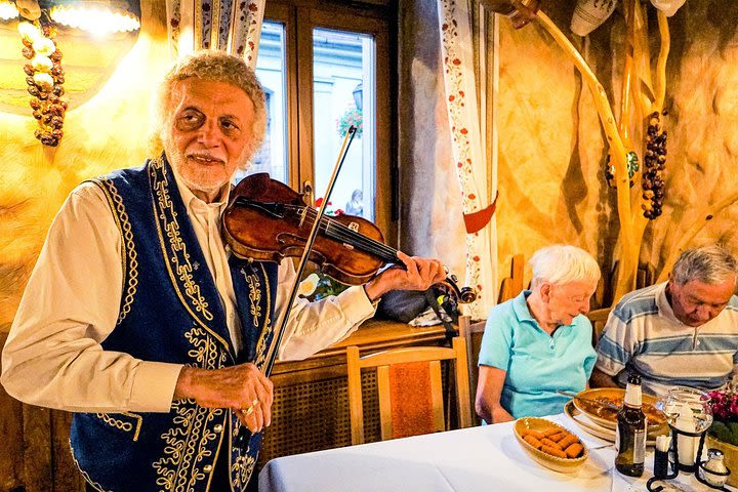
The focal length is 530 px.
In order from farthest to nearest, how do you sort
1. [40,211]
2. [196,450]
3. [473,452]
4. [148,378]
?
1. [40,211]
2. [473,452]
3. [196,450]
4. [148,378]

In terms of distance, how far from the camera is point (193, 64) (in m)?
1.31

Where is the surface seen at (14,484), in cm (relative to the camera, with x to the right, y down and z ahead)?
(-137, 92, 205)

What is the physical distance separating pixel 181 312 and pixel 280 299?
0.34m

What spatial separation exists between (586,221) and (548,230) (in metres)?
0.31

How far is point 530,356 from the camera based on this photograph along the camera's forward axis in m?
1.98

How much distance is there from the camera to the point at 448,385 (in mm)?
2709

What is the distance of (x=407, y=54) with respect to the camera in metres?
2.89

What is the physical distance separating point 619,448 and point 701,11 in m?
2.56

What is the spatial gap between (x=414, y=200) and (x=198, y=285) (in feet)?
6.14

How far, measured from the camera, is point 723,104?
2.81m

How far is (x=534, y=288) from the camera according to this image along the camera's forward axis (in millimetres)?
2062

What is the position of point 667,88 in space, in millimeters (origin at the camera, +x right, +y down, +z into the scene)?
(1713, -902, 3041)

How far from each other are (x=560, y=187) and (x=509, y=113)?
1.83ft

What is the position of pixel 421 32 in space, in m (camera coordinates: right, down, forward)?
(0.28, -1.14, 2.83)

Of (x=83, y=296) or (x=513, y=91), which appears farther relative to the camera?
(x=513, y=91)

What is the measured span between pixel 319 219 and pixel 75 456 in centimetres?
80

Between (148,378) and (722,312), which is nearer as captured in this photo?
(148,378)

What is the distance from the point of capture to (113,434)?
47.3 inches

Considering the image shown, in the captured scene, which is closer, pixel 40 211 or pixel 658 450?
pixel 658 450

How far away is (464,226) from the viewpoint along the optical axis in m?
2.74

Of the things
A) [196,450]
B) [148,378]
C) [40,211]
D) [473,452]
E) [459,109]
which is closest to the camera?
[148,378]

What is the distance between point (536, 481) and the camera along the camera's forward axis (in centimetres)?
138
